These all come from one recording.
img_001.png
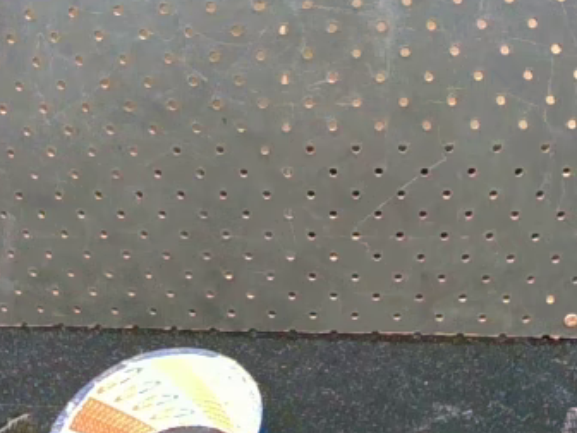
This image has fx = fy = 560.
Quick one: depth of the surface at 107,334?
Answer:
369 millimetres
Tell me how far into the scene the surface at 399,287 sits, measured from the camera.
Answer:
338 millimetres
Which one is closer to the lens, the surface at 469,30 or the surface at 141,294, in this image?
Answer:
the surface at 469,30
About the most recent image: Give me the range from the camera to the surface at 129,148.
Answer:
335 millimetres
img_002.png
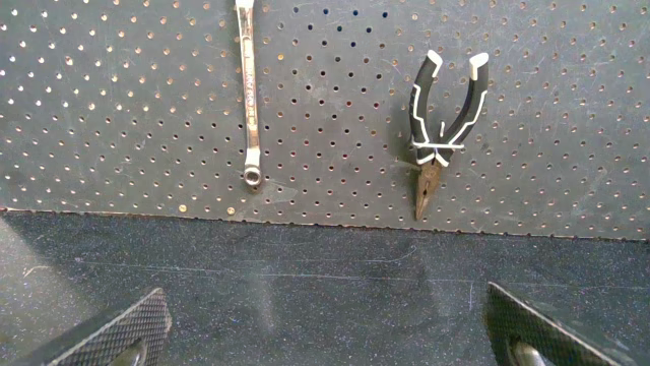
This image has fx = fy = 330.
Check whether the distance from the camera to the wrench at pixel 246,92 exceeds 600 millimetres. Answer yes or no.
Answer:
no
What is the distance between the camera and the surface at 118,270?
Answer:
292 millimetres
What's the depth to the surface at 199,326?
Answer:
249 millimetres
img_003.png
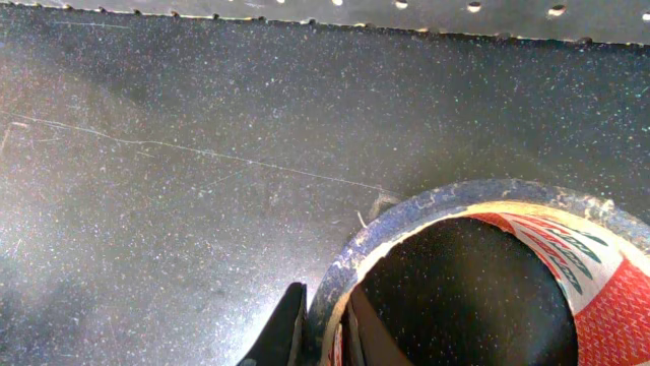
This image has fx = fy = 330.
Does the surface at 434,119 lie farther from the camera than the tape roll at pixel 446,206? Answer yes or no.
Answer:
yes
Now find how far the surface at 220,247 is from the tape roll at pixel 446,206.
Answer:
104 millimetres
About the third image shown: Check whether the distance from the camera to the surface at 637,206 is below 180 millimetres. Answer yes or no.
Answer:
yes
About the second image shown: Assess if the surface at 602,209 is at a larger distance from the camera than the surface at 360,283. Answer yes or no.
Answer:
yes
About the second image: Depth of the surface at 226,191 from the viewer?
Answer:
348 millimetres
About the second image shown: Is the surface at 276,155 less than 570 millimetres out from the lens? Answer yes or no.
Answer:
yes
